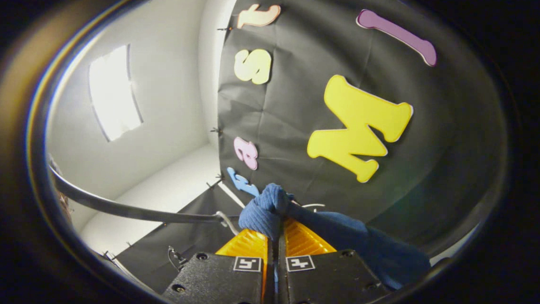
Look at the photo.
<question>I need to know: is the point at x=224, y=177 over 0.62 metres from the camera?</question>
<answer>Yes.</answer>
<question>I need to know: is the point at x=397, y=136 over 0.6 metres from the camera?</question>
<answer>No.</answer>
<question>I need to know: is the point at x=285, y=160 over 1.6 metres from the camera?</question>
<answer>No.</answer>
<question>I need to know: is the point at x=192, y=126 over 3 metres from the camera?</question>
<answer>No.</answer>
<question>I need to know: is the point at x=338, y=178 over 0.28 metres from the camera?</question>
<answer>Yes.</answer>
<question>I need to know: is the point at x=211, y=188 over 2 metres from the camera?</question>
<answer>No.</answer>
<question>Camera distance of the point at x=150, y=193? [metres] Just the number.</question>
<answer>1.48</answer>
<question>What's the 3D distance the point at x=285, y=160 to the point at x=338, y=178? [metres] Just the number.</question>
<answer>0.28</answer>
